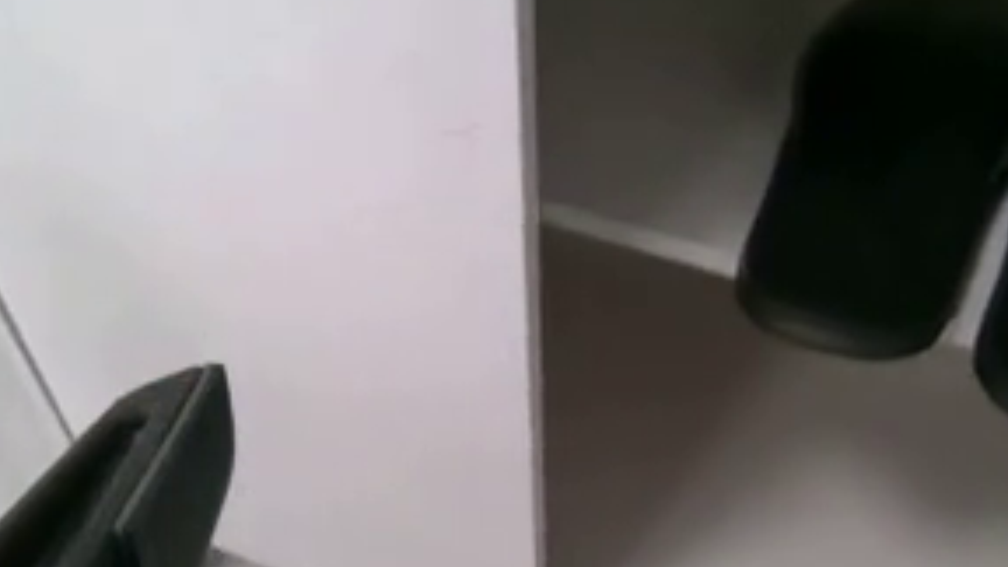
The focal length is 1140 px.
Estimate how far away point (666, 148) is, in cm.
45.3
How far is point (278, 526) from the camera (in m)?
0.56
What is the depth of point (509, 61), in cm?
31.0
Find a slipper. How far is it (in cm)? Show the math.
Pixel: (922, 71)
Opposite edges: (787, 125), (1001, 192)
Size in the image = √((1001 - 787)² + (192 - 125)²) = 224 px
True size ≈ 8.3 cm
Depth = focal length · true size / size in the image = 1140 · 8.3 / 224 = 42.2 cm
